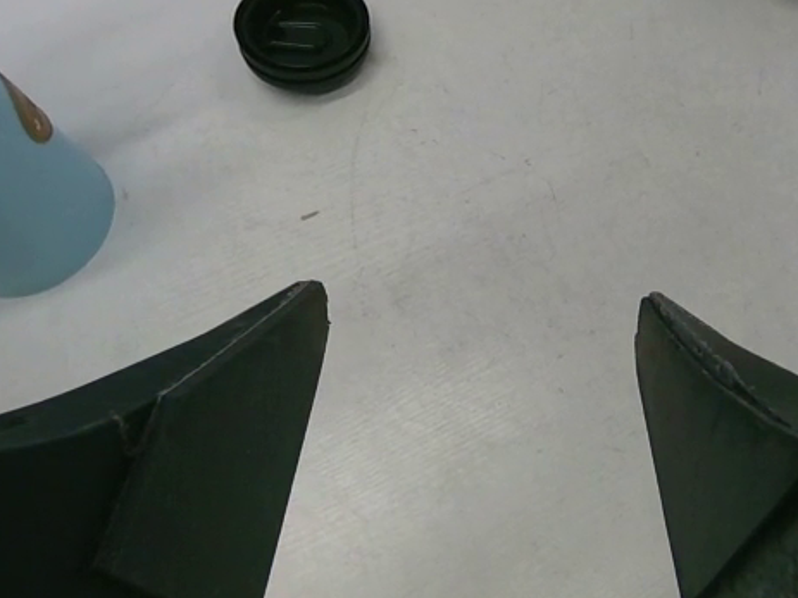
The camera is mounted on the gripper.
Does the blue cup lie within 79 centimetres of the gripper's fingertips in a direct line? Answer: yes
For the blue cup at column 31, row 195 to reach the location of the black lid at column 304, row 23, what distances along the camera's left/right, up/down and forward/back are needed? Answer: right 11.7 centimetres; up 12.6 centimetres; forward 11.0 centimetres
